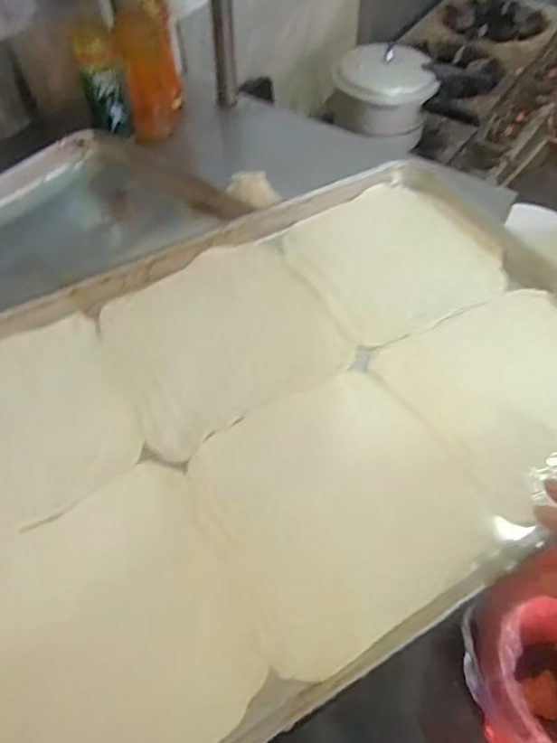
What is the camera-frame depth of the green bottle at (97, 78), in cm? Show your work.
Opposite edges: (84, 19), (118, 135)
True size across the view ≈ 18.8 cm
Size in the image = √((118 − 84)² + (135 − 19)²) = 121 px
Focal length ≈ 570 px
Depth = focal length × true size / size in the image = 570 × 18.8 / 121 = 88.6 cm
